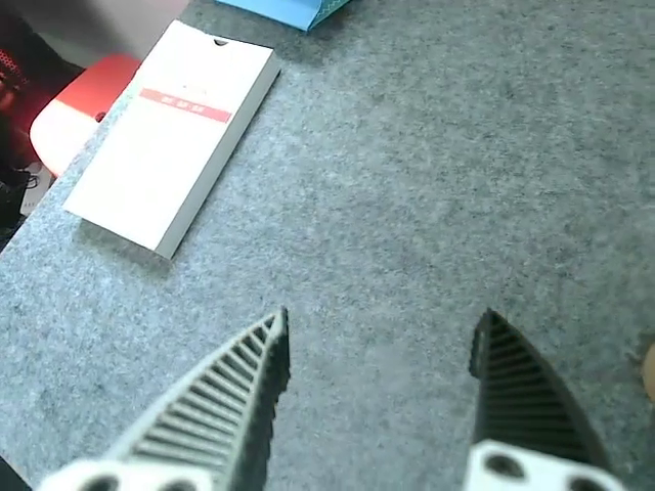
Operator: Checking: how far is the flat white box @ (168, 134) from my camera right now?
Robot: 0.362 m
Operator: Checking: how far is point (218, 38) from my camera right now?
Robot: 0.386 m
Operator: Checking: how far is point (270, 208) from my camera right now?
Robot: 0.341 m
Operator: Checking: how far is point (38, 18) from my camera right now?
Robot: 1.027 m
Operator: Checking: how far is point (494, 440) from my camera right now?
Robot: 0.082 m
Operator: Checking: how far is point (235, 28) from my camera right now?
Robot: 0.417 m
